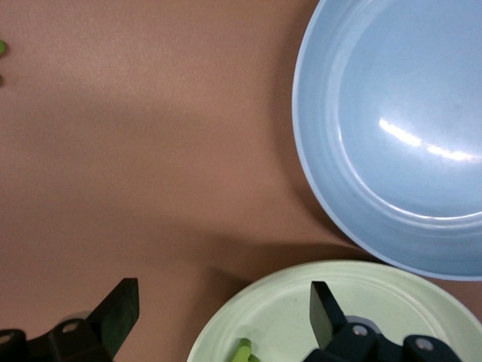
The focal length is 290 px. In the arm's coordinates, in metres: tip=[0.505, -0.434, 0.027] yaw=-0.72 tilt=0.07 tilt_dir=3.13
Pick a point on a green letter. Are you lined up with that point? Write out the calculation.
Green letter: pixel (242, 351)
Spot straight below the gripper: (230, 269)
Gap right in the picture ≈ 0.009 m
Gap up in the picture ≈ -0.054 m
Picture right, in the arm's axes = (cos(yaw), sin(yaw)) = (cos(-0.72), sin(-0.72)) = (0.752, -0.659)
Picture up, in the arm's axes = (-sin(yaw), cos(yaw)) = (0.659, 0.752)
Move = gap right * picture right + gap up * picture up = 0.009 * (0.752, -0.659) + (-0.054) * (0.659, 0.752) = (-0.029, -0.047) m
Goal = tip + move = (0.505, -0.434) + (-0.029, -0.047) = (0.476, -0.481) m
Length of the move = sqrt((-0.029)^2 + (-0.047)^2) = 0.055 m
Lined up (within 0.02 m)? 0.055 >= 0.02, so no
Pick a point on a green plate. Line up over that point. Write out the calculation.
Green plate: pixel (301, 295)
Spot straight below the gripper: (230, 269)
Gap right in the picture ≈ 0.047 m
Gap up in the picture ≈ -0.016 m
Picture right, in the arm's axes = (cos(yaw), sin(yaw)) = (cos(-0.72), sin(-0.72)) = (0.752, -0.659)
Picture up, in the arm's axes = (-sin(yaw), cos(yaw)) = (0.659, 0.752)
Move = gap right * picture right + gap up * picture up = 0.047 * (0.752, -0.659) + (-0.016) * (0.659, 0.752) = (0.025, -0.043) m
Goal = tip + move = (0.505, -0.434) + (0.025, -0.043) = (0.530, -0.477) m
Length of the move = sqrt(0.025^2 + (-0.043)^2) = 0.050 m
Lined up already (within 0.02 m)? 0.050 >= 0.02, so no
